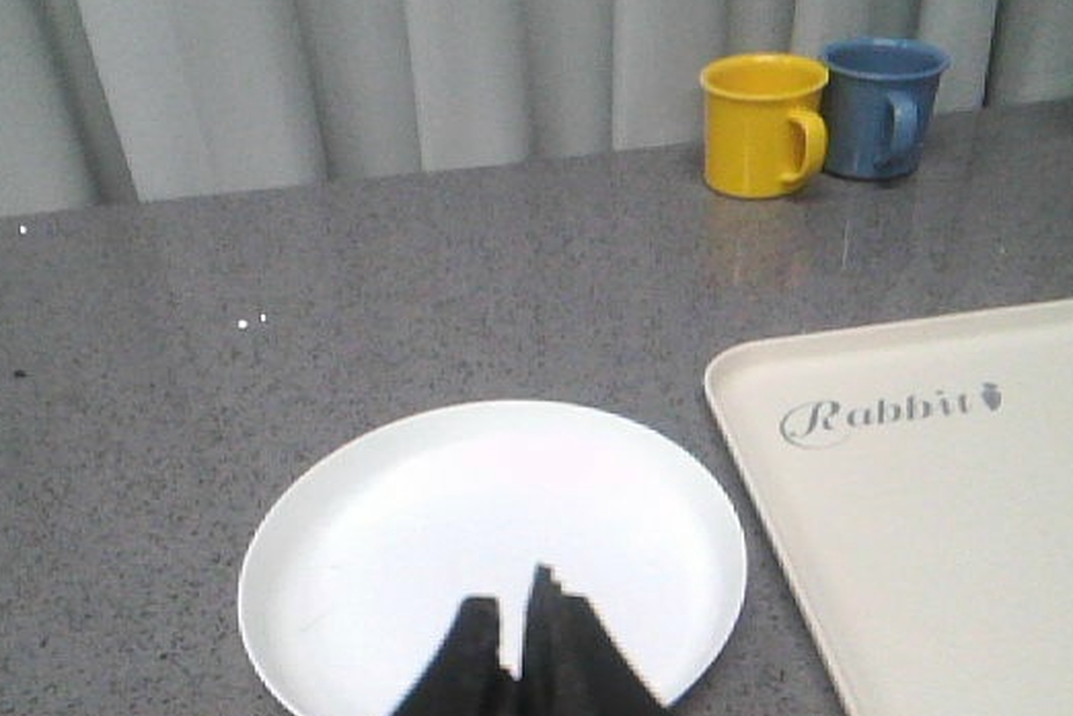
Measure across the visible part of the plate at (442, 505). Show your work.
Physical size ≈ 18.5 cm
Opposite edges: (240, 599), (741, 529)
Apparent size = √((741 - 240)² + (599 - 529)²) = 506 px
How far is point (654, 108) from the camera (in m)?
0.700
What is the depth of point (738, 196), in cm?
63.6
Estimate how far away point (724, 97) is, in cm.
60.3
